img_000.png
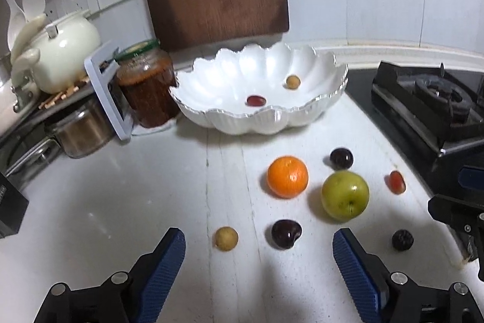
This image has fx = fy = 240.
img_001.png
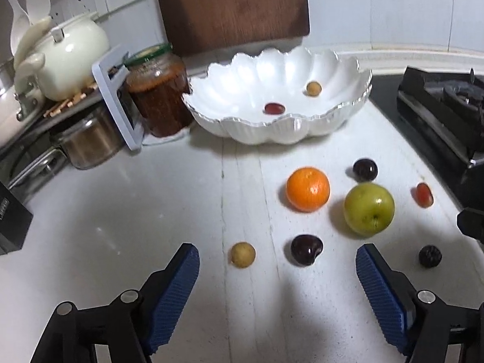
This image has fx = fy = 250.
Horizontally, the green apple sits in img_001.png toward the right.
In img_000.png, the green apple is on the right.
